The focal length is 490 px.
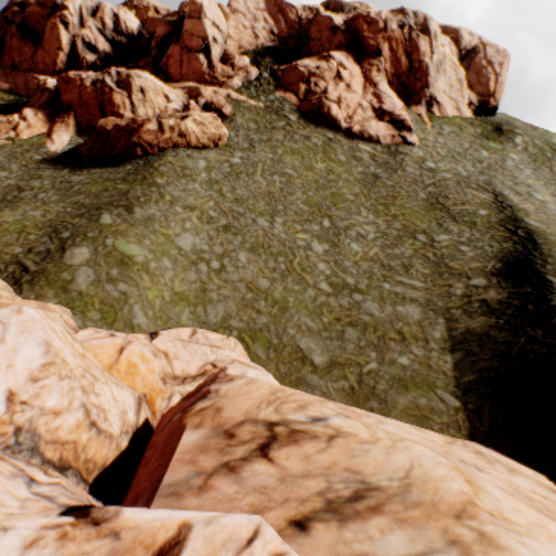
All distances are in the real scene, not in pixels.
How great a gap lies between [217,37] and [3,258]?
35532 mm

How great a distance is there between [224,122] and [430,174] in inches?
762

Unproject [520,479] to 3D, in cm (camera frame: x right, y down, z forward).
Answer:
(564, 464, 1200)

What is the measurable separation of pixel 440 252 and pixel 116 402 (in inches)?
1116

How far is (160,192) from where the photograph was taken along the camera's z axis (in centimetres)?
3105

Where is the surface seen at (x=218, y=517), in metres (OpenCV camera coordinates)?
(-0.65, 2.57, 5.49)

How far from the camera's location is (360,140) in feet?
154

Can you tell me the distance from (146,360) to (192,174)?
2103 cm

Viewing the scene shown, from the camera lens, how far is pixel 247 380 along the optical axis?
1261cm

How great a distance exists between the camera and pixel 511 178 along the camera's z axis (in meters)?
47.8

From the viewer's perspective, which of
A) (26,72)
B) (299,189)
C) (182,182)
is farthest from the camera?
(26,72)

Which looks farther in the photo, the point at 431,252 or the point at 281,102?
the point at 281,102

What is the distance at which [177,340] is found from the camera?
696 inches

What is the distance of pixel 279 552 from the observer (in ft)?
16.6

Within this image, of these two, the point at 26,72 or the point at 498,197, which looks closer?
the point at 498,197

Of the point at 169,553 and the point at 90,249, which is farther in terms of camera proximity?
the point at 90,249

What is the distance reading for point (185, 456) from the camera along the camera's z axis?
8222mm

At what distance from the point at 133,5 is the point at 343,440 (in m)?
62.7

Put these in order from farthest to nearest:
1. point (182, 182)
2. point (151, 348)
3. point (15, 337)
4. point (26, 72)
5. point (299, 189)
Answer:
point (26, 72), point (299, 189), point (182, 182), point (151, 348), point (15, 337)

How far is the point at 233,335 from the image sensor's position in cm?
2515

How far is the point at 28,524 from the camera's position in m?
5.29

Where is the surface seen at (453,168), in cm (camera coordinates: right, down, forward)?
(1676, -1066, 4666)

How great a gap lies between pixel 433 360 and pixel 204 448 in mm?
19636
